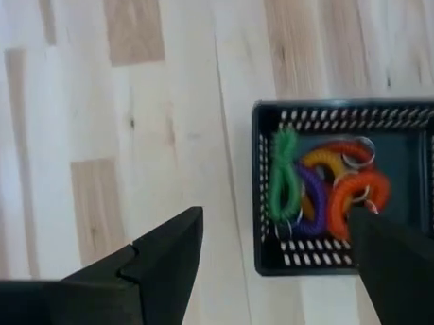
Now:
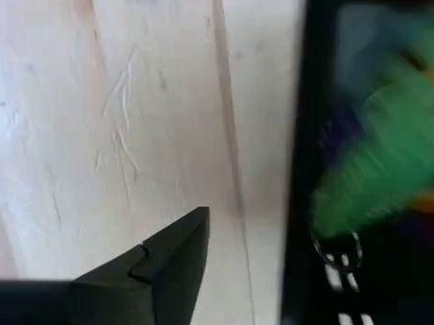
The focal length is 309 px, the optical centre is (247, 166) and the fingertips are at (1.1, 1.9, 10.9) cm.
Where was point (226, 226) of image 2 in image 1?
[229, 226]
